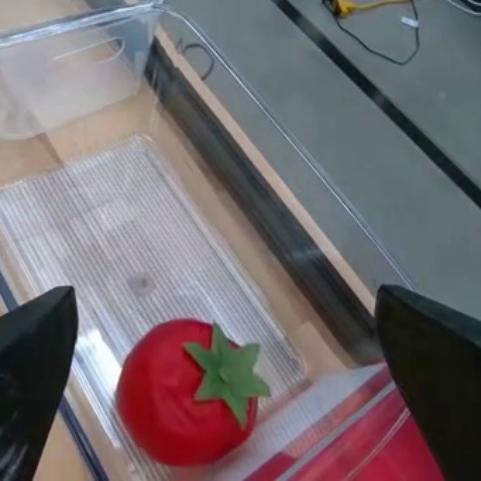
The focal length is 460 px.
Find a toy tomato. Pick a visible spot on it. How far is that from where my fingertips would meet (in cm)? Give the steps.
Where the fingertips would meet: pixel (228, 306), depth: about 10.9 cm
Toy tomato: pixel (189, 388), depth: about 20.1 cm
Forward = object depth - fingertip depth = 20.1 - 10.9 = 9.2 cm
Right of the fingertips: about -0.8 cm
Down from the fingertips: about 5.1 cm
Total distance = sqrt(forward^2 + right^2 + down^2) = sqrt(9.2^2 + (-0.8)^2 + 5.1^2) = 10.5 cm
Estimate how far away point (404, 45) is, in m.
1.969
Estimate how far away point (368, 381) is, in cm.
20.4
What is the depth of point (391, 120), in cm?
170.0
